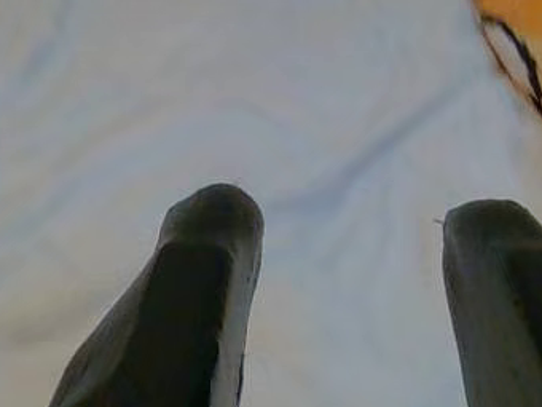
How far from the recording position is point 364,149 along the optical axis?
0.32 m

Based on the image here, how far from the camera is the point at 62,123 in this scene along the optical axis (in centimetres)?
33.8

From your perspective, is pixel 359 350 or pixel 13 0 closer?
pixel 359 350

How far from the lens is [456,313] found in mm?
103

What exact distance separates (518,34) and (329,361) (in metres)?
0.25

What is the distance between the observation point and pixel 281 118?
339mm

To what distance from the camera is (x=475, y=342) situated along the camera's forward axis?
89 mm

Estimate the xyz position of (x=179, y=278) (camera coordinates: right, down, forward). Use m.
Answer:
(-0.010, 0.008, 0.073)

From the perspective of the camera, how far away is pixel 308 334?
24.2 cm

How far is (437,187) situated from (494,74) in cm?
10.7

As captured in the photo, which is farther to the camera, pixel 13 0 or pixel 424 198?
pixel 13 0

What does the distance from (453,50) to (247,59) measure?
124 mm

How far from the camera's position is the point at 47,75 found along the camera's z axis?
37.4 cm

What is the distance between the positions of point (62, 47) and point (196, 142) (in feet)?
0.44

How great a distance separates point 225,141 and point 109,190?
0.204ft

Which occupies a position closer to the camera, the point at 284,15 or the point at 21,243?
the point at 21,243

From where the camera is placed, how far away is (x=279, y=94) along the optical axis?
35.6 centimetres

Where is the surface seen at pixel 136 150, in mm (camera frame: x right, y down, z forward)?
(-66, -26, 319)

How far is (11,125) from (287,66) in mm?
154

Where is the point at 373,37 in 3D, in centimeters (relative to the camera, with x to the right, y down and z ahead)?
(6.4, -10.4, 40.1)

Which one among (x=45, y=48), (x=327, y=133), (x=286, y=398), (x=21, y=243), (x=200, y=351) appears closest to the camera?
(x=200, y=351)

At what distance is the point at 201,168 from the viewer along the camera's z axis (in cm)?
30.9

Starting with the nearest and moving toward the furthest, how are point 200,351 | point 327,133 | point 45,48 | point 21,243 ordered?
point 200,351 → point 21,243 → point 327,133 → point 45,48
